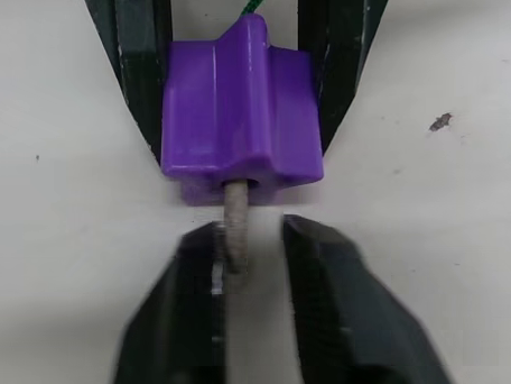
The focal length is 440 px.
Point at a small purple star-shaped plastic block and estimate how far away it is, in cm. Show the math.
Location: (240, 111)
Opposite edges: (239, 19), (242, 178)
Size in the image = √((242 − 239)² + (178 − 19)²) = 159 px
Physical size ≈ 3.2 cm
Distance = focal length × physical size / size in the image = 440 × 3.2 / 159 = 8.9 cm
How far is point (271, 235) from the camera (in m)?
0.103
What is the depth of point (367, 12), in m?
0.087
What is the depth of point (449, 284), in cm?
9.5
